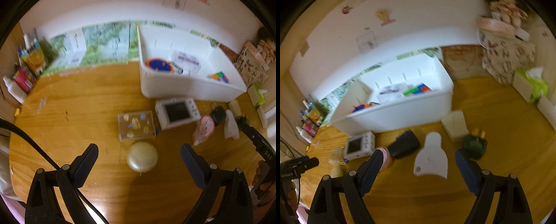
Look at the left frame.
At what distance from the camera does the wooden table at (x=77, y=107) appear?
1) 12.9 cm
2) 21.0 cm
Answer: 2) 21.0 cm
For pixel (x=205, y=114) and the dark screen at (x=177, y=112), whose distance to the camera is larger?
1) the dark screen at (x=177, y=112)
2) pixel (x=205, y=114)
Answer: 2) pixel (x=205, y=114)
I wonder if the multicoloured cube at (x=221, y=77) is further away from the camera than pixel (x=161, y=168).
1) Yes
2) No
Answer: 1) Yes
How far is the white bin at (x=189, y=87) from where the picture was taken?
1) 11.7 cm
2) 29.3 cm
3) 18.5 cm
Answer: 3) 18.5 cm
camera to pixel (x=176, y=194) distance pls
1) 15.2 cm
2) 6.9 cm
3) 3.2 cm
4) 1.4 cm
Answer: 1) 15.2 cm
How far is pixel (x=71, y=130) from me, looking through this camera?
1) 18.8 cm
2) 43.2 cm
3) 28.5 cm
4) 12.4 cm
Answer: 1) 18.8 cm
